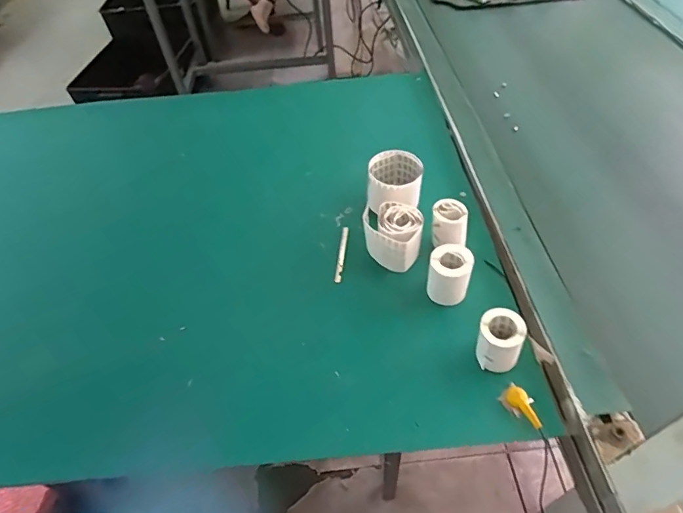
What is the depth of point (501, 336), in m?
0.395
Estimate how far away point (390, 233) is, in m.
0.487
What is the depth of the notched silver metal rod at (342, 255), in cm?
53.2
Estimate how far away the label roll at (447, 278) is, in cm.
47.0
